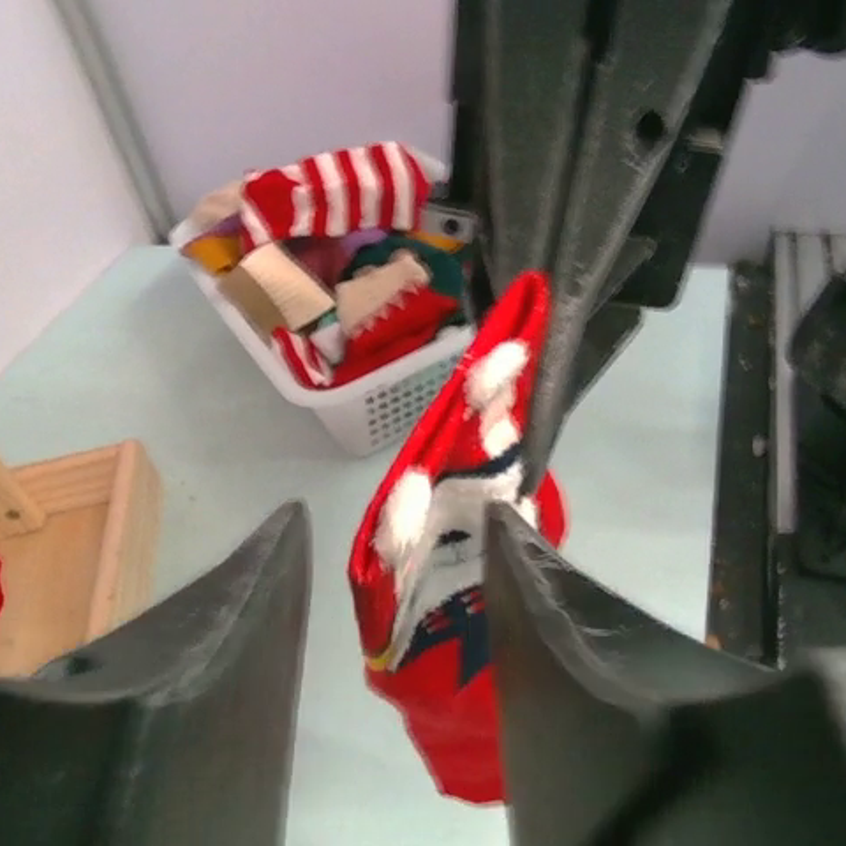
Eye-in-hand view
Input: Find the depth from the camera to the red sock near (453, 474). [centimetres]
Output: 14.8
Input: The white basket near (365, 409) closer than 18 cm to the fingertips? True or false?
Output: false
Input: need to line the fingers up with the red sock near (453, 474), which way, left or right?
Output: right
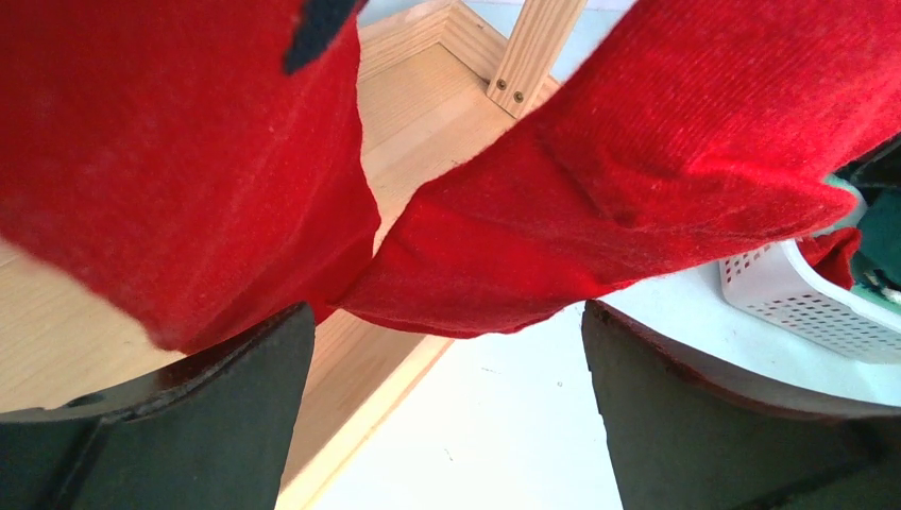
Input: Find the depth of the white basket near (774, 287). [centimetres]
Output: 40.0
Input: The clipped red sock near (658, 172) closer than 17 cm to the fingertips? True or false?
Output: true
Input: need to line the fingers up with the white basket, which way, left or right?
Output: right
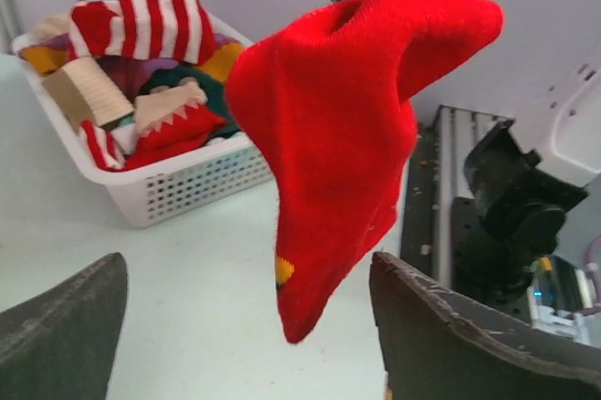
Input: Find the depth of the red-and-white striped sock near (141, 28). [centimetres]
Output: 51.2
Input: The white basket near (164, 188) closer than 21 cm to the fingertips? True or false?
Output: false
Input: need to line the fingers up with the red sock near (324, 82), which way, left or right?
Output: right
